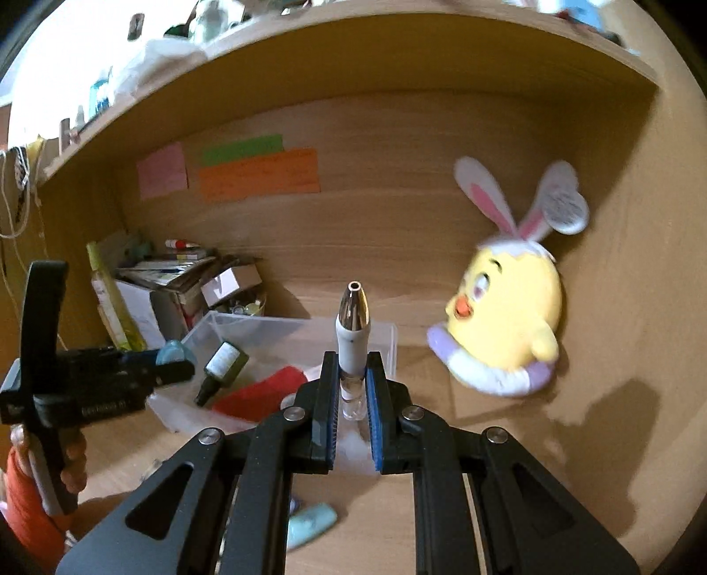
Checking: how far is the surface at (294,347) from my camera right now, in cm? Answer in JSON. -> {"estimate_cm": 35.1}
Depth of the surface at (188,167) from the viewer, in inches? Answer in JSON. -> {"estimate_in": 14.6}
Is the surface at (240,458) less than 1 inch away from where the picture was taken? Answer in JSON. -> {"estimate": false}
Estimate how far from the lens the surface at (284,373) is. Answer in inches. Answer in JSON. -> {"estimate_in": 13.5}
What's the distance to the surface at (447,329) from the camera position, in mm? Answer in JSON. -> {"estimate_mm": 300}
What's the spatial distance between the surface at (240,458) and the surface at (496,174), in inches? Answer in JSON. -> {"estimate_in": 14.8}
